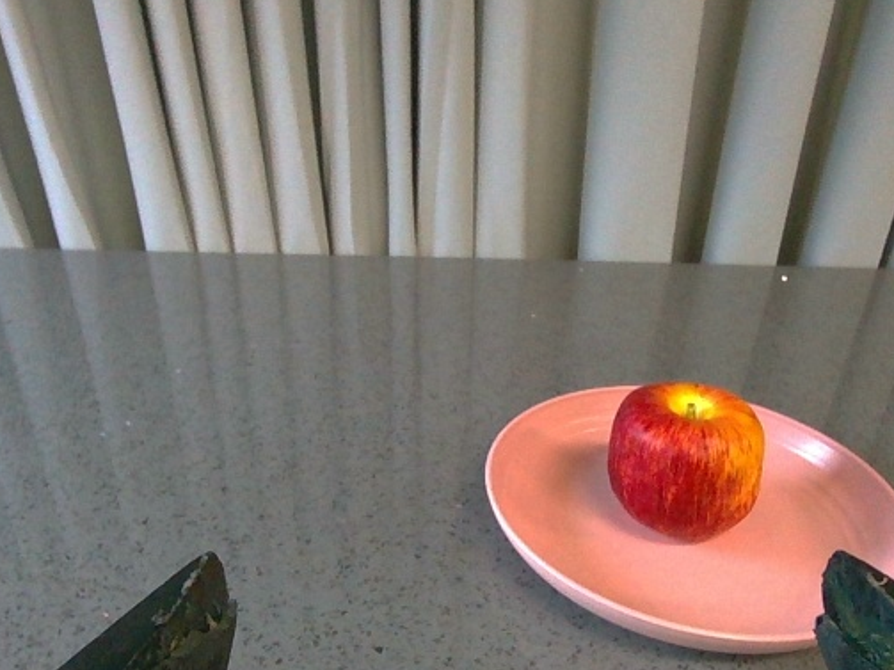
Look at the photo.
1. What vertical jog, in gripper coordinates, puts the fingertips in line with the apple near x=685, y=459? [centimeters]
9.9 cm down
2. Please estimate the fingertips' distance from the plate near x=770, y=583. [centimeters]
25.6 cm
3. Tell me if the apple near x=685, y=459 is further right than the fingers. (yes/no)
yes
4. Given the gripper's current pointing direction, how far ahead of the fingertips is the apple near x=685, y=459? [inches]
6.9 in
